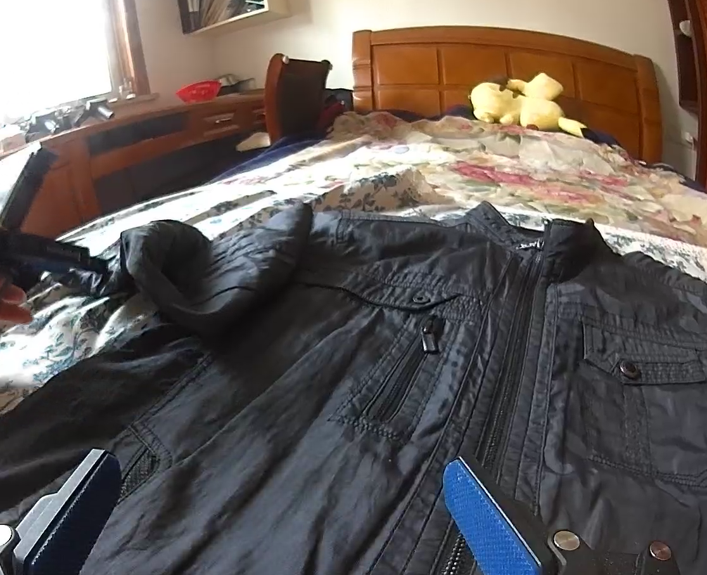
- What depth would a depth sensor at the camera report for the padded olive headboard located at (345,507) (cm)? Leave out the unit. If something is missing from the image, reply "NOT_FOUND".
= NOT_FOUND
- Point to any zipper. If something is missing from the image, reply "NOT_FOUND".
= (515,328)
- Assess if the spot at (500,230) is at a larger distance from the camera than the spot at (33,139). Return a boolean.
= False
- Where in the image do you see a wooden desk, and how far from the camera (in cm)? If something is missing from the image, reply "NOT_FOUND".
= (166,131), 128.2 cm
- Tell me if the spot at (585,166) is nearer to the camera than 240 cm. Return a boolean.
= True
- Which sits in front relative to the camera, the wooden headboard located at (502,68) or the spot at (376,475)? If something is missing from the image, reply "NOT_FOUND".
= spot at (376,475)
